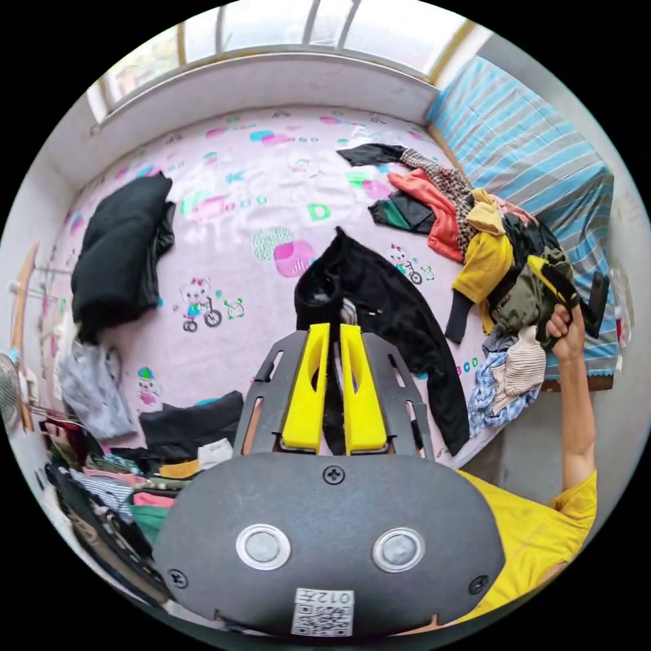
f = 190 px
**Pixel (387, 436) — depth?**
It's 0.063 m away.

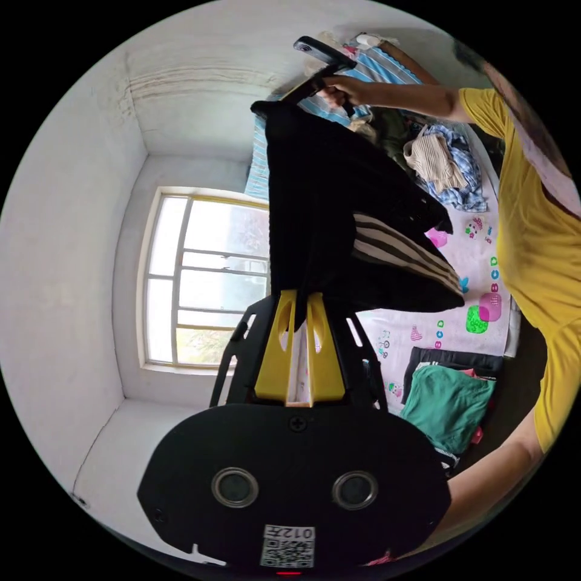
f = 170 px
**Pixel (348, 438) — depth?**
It's 0.042 m away.

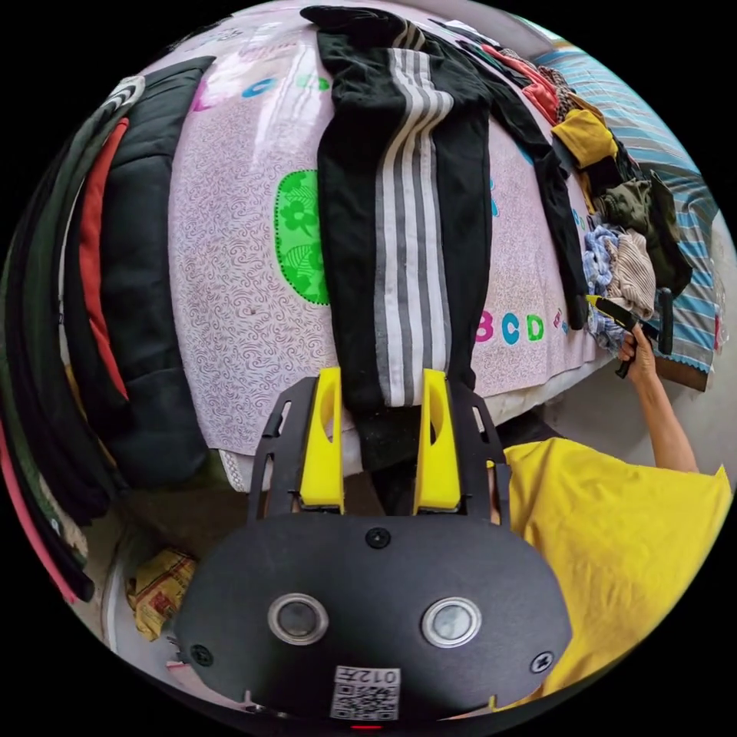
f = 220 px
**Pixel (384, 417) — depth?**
It's 0.183 m away.

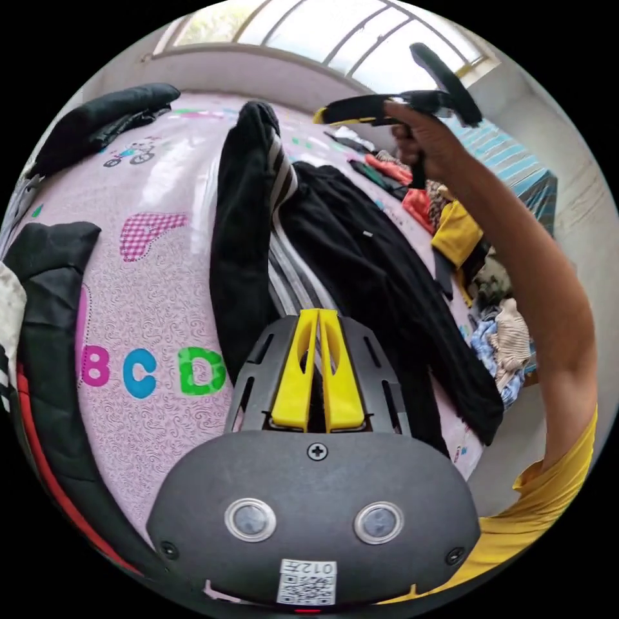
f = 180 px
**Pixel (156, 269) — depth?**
It's 0.131 m away.

